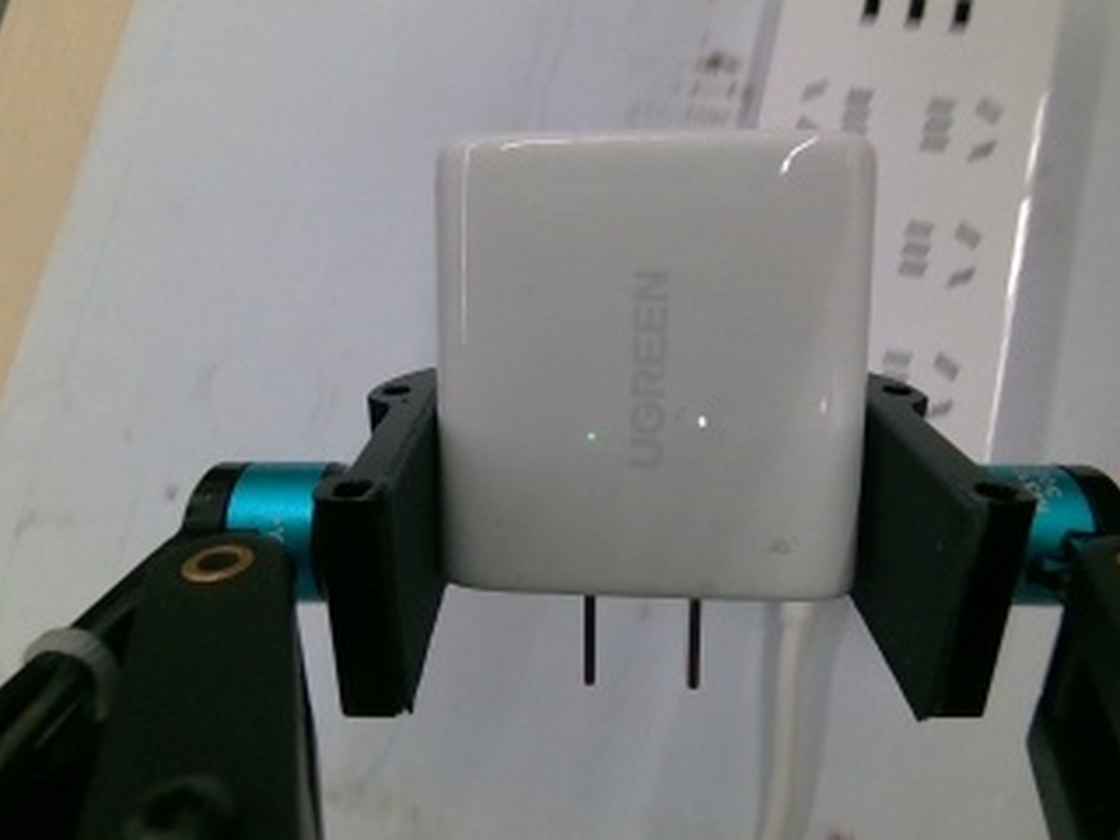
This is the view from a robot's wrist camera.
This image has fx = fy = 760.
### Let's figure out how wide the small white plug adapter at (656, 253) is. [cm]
4.8

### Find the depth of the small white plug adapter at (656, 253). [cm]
8.4

